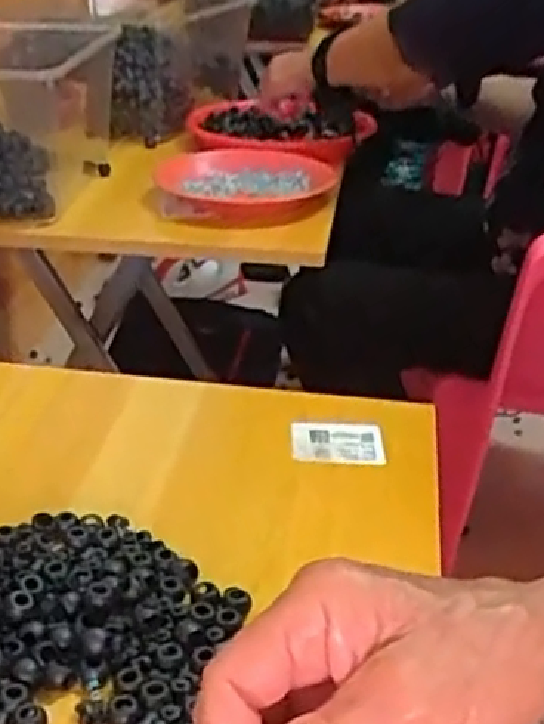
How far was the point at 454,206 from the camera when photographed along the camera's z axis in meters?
1.516

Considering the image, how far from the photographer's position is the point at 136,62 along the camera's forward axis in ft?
4.176

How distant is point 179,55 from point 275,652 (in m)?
1.222

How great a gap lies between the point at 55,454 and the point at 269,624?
1.186 feet

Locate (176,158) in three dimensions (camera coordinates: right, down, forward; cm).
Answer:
(-11.5, -22.9, 111.7)

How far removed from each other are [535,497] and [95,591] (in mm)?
1143

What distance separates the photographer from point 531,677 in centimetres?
26.4

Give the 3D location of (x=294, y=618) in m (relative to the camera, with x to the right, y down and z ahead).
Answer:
(0.007, 0.078, 0.267)

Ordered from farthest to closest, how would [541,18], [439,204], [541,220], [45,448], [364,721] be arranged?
[439,204] → [541,220] → [541,18] → [45,448] → [364,721]

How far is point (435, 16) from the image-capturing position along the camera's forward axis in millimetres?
973

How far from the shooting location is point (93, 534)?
19.01 inches

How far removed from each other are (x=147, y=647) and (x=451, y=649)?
194 mm

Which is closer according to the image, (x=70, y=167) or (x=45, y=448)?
(x=45, y=448)

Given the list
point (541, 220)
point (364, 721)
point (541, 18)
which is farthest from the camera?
point (541, 220)

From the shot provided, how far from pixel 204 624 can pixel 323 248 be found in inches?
22.31

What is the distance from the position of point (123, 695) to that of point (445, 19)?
2.592ft

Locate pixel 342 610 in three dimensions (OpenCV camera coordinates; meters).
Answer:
(0.021, 0.075, 0.266)

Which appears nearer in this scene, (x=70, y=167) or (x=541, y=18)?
(x=541, y=18)

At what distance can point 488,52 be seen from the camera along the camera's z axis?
3.234 feet

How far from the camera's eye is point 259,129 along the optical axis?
4.140ft

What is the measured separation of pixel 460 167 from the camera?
184.3 centimetres

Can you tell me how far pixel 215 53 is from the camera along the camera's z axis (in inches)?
61.02
